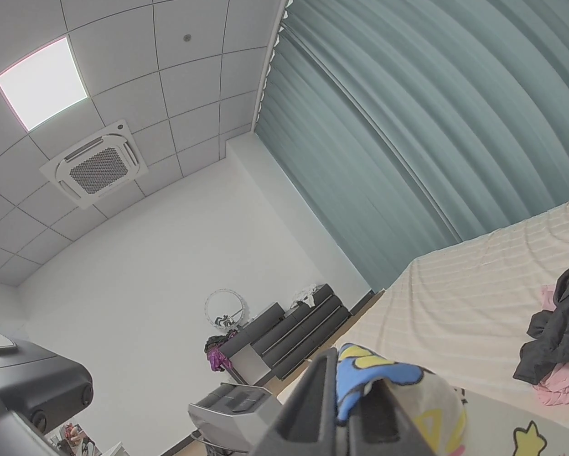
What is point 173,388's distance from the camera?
2.513 metres

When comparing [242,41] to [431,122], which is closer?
[431,122]

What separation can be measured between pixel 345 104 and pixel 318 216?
1.608 metres

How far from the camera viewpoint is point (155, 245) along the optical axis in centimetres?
301.6

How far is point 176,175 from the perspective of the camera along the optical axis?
320.8cm

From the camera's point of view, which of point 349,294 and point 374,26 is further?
point 349,294

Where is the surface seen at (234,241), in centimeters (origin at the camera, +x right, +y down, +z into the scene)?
(-67.8, 18.1, 319.0)

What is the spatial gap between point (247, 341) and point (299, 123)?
2.483 m

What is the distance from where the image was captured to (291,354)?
2.512 m

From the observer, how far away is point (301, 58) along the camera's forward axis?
1.950 meters

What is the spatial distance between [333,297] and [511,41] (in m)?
2.954

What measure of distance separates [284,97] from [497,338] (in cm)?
274.7

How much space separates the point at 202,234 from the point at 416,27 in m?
3.131

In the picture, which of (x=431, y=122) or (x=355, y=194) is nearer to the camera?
(x=431, y=122)

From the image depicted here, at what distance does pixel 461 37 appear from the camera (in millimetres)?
842

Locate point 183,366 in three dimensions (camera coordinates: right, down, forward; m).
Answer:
(-1.304, 1.665, 2.622)

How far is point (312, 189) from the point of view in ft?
9.704

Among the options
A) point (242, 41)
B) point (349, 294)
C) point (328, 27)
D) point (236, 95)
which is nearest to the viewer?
point (328, 27)

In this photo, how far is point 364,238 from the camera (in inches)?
100.82

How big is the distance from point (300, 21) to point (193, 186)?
2480mm

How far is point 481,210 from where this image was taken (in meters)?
1.257

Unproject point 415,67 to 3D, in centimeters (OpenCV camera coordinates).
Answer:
(79.0, -104.2, 117.3)

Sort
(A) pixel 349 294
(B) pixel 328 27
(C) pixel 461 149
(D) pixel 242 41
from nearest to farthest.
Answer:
(C) pixel 461 149 < (B) pixel 328 27 < (D) pixel 242 41 < (A) pixel 349 294
